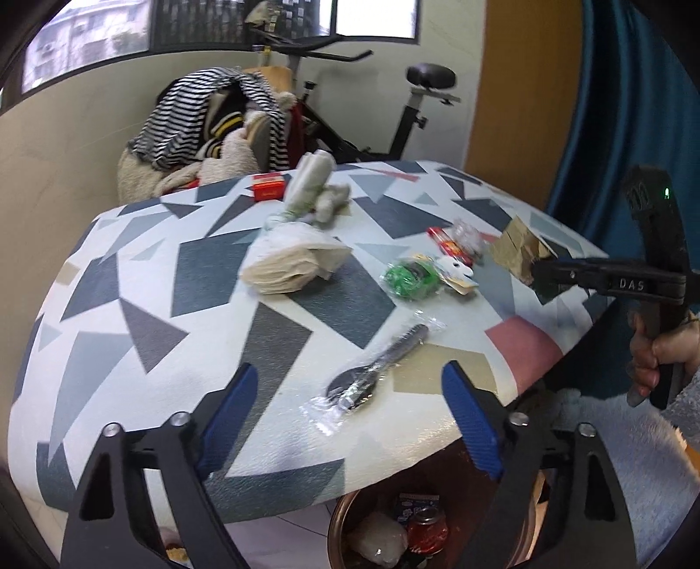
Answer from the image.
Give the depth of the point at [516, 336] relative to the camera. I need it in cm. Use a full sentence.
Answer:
From the viewpoint of this photo, the point at [516, 336] is 21.7 cm away.
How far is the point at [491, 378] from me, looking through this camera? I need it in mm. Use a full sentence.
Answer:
The point at [491, 378] lies at roughly 187 mm from the camera.
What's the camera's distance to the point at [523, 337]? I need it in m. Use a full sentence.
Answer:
In camera coordinates, the point at [523, 337] has a depth of 0.216 m.
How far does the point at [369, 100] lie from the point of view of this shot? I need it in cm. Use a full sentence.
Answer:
Along the camera's viewing axis, the point at [369, 100] is 111.0 cm out.
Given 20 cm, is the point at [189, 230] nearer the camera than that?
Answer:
Nope
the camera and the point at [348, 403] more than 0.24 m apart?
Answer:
Nope
